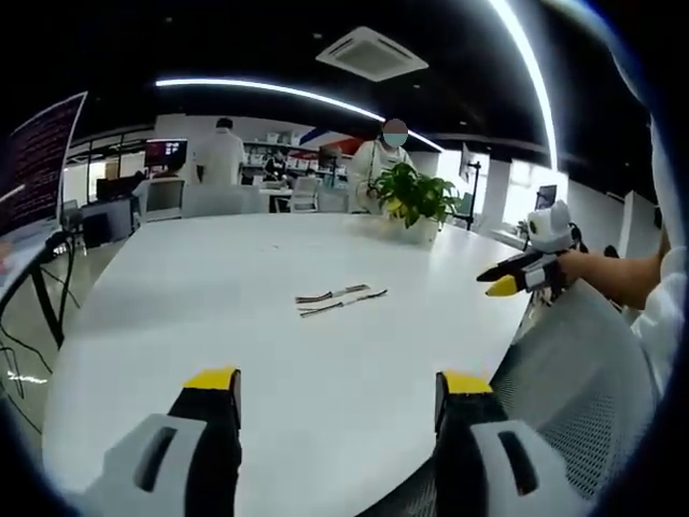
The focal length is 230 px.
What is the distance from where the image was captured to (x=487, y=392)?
0.075 m

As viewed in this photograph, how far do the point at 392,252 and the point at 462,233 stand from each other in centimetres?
115.8

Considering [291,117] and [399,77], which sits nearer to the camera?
[399,77]

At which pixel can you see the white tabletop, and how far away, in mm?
(269, 355), 248 mm

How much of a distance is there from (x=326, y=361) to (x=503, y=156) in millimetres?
6299

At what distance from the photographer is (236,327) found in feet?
0.933

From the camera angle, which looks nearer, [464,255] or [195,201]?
[464,255]

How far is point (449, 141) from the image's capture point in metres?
4.906

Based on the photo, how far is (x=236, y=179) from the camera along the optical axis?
2299 millimetres

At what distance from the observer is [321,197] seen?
3.213m

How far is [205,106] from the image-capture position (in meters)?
3.582

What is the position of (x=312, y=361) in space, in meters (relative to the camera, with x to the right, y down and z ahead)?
(-0.034, 0.111, 0.253)

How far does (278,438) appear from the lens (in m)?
0.150

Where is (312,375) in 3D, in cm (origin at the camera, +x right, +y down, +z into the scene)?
(-3.2, 11.9, 23.2)

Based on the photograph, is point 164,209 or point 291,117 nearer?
point 164,209

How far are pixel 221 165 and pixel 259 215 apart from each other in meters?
1.587

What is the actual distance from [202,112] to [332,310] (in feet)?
20.596

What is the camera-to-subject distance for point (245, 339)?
266 mm
